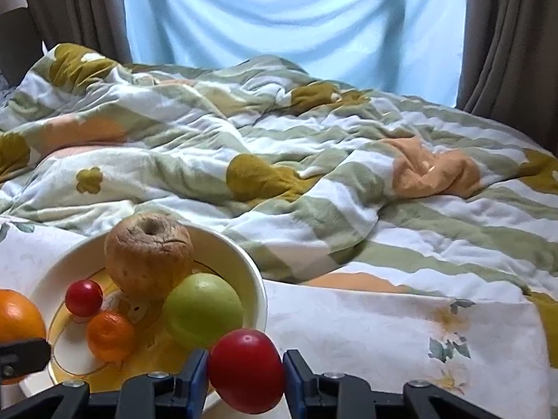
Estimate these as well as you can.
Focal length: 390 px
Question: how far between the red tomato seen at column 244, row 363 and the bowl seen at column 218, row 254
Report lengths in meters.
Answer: Around 0.200 m.

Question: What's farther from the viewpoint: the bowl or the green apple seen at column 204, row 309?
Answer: The bowl is deeper.

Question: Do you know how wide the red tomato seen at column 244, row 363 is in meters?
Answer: About 0.025 m.

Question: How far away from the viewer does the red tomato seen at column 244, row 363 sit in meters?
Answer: I'd say 0.128 m.

